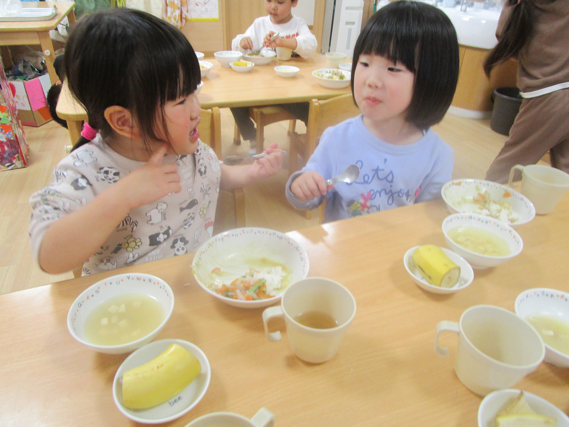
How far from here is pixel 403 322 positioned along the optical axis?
65cm

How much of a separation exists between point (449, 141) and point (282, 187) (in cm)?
177

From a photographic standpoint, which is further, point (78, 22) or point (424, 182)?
point (424, 182)

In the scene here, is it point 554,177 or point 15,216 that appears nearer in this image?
point 554,177

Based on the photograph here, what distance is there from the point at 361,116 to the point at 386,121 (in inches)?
3.6

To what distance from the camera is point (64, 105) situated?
1.54 m

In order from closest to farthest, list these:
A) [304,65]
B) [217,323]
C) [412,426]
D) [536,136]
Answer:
[412,426] < [217,323] < [536,136] < [304,65]

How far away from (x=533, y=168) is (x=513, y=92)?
3.03 m

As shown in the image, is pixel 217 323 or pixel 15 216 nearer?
pixel 217 323

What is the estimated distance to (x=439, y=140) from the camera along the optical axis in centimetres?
118

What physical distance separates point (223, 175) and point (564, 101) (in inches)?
76.6

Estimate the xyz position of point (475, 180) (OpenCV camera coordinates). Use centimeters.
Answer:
(58, -10, 107)

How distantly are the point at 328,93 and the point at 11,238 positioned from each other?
1.97 metres

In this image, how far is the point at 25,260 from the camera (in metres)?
1.87

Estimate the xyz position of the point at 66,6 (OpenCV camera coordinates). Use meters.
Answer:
(-2.12, -2.02, 3.45)

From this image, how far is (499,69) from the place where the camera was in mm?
3537

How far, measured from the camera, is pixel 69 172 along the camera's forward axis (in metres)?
0.81

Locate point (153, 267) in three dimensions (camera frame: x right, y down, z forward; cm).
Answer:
(-28, 11, 75)

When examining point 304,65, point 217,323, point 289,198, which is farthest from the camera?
point 304,65

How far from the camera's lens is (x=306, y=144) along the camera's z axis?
211 cm

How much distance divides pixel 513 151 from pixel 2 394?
8.44 ft

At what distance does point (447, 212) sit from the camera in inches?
38.5

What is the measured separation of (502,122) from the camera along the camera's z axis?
134 inches
